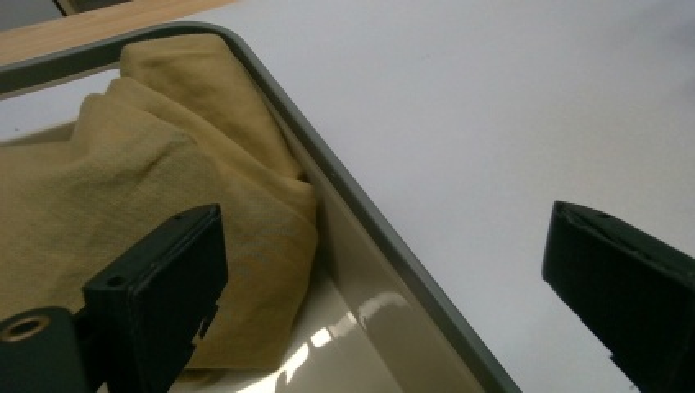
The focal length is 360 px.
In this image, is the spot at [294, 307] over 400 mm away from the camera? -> no
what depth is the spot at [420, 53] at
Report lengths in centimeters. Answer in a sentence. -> The z-distance from the camera to the spot at [420, 53] is 33.6 cm.
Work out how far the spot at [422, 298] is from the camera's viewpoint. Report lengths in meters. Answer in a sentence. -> Seen from the camera, the spot at [422, 298] lies at a depth of 0.120 m.
